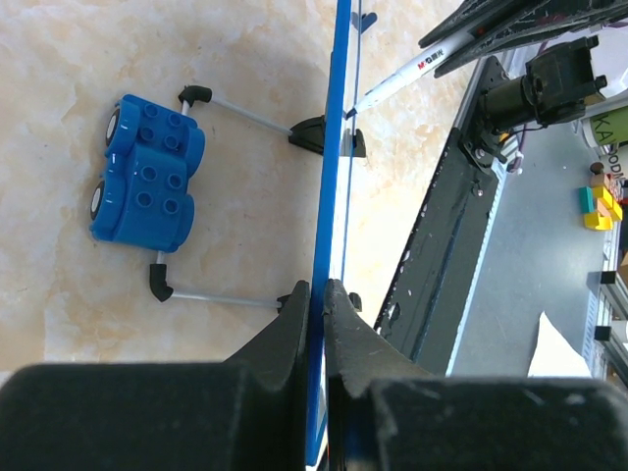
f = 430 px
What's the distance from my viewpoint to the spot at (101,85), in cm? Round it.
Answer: Somewhere near 28 cm.
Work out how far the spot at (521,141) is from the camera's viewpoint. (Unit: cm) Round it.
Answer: Close to 67 cm.
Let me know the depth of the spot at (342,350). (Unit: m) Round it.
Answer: Estimated at 0.09 m.
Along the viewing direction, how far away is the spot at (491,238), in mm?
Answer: I'd estimate 574 mm.
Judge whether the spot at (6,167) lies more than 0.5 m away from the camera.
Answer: no
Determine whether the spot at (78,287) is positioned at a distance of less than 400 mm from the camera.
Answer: yes
